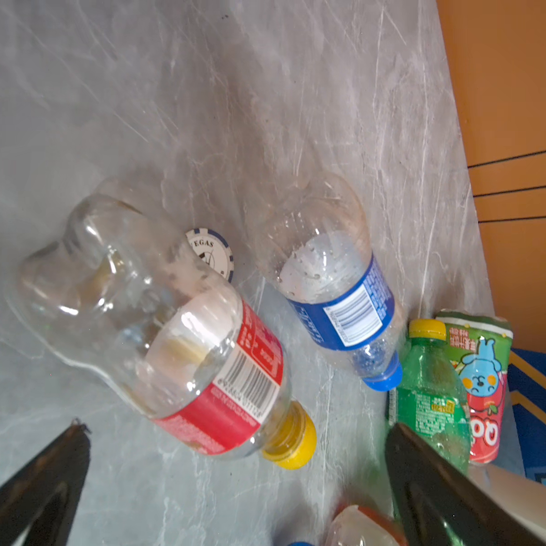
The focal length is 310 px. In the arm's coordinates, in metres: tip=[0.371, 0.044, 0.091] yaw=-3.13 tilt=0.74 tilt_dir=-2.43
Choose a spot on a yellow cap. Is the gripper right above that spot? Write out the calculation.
Yellow cap: pixel (290, 448)
Going straight down, the gripper lands at: (203, 418)
Offset right in the image ≈ 0.059 m
Offset up in the image ≈ -0.037 m
Image right, in the arm's axes = (cos(yaw), sin(yaw)) = (cos(-3.13), sin(-3.13)) = (-1.000, -0.012)
Image up, in the arm's axes = (-sin(yaw), cos(yaw)) = (0.012, -1.000)
Move = offset right × image right + offset up × image up = 0.059 × (-1.000, -0.012) + (-0.037) × (0.012, -1.000) = (-0.059, 0.036) m
Goal = tip + move = (0.371, 0.044) + (-0.059, 0.036) = (0.312, 0.080) m
Length of the move = √((-0.059)² + 0.036²) = 0.069 m
Lined up (within 0.02 m)? 0.069 ≥ 0.02, so no
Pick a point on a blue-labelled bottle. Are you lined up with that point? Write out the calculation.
Blue-labelled bottle: pixel (305, 220)
Going straight down, the gripper lands at: (203, 418)
Offset right in the image ≈ 0.058 m
Offset up in the image ≈ 0.071 m
Image right, in the arm's axes = (cos(yaw), sin(yaw)) = (cos(-3.13), sin(-3.13)) = (-1.000, -0.012)
Image up, in the arm's axes = (-sin(yaw), cos(yaw)) = (0.012, -1.000)
Move = offset right × image right + offset up × image up = 0.058 × (-1.000, -0.012) + 0.071 × (0.012, -1.000) = (-0.057, -0.072) m
Goal = tip + move = (0.371, 0.044) + (-0.057, -0.072) = (0.314, -0.028) m
Length of the move = √((-0.057)² + (-0.072)²) = 0.092 m
Lined up (within 0.02 m)? 0.092 ≥ 0.02, so no
